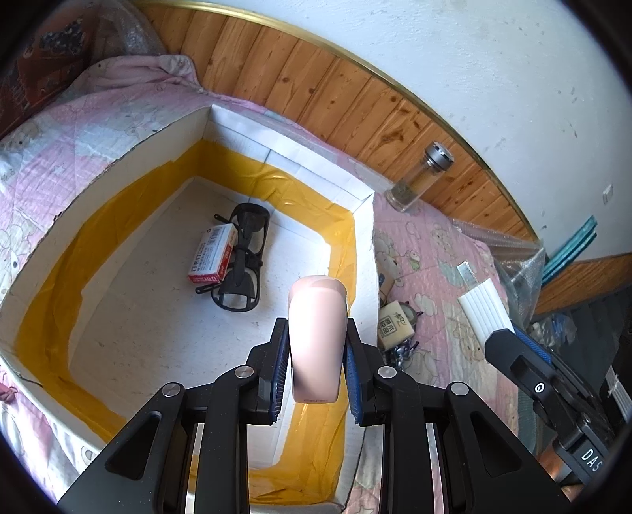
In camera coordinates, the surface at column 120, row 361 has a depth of 15.6 centimetres.
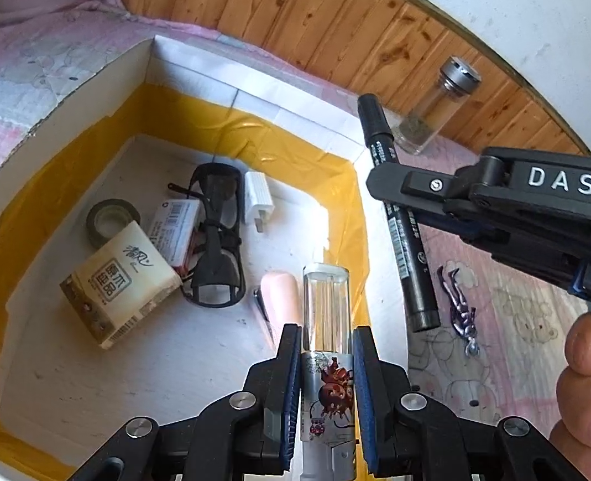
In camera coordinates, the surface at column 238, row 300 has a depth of 24.9 centimetres.
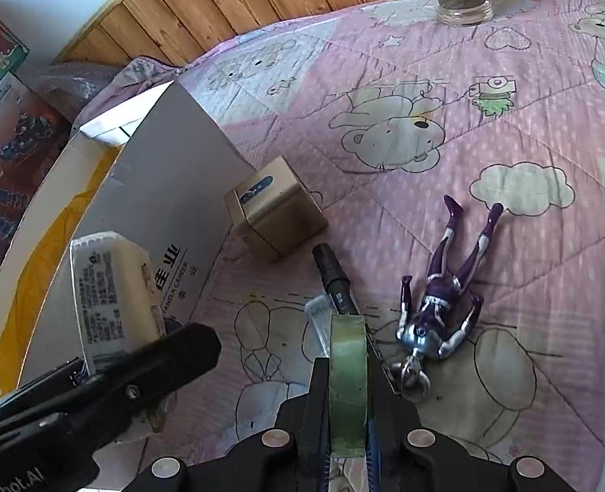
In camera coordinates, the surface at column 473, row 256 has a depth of 18.0 centimetres.
